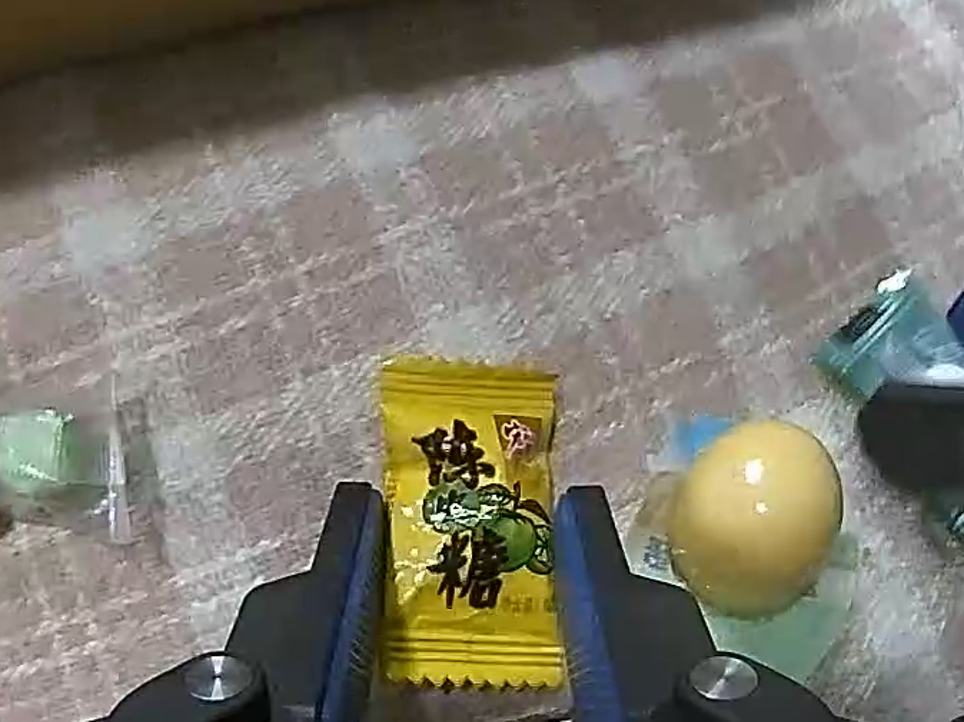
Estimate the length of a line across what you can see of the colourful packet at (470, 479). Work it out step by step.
Actual size ≈ 4.6 cm
Edge pixels: (469, 363), (472, 683)
Size in the image = √((472 − 469)² + (683 − 363)²) = 320 px
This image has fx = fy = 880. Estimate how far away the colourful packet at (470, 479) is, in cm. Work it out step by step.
Depth = focal length × actual size / size in the image = 880 × 4.6 / 320 = 12.6 cm
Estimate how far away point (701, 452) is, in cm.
14.0
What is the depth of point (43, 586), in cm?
11.4
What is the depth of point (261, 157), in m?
0.147
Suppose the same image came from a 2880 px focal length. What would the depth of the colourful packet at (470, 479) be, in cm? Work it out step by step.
Depth = focal length × actual size / size in the image = 2880 × 4.6 / 320 = 41.4 cm
